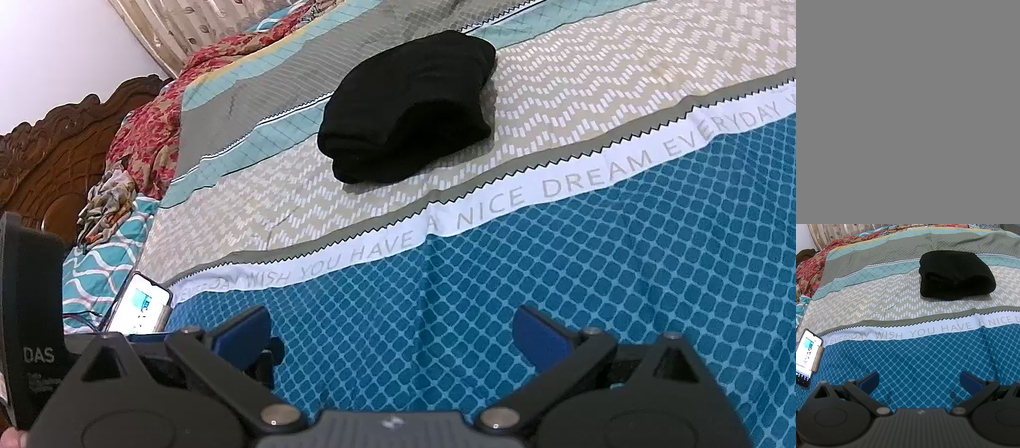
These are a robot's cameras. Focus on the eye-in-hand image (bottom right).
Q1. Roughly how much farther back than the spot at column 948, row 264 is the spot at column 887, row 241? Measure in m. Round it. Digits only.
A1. 0.27

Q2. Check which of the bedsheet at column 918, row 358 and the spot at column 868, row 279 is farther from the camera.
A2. spot at column 868, row 279

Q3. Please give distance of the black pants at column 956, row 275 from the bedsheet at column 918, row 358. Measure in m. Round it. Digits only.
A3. 0.21

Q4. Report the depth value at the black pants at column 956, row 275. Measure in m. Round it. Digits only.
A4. 0.27

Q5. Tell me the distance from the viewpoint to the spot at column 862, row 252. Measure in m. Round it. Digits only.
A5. 0.58

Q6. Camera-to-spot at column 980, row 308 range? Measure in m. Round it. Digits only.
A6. 0.27

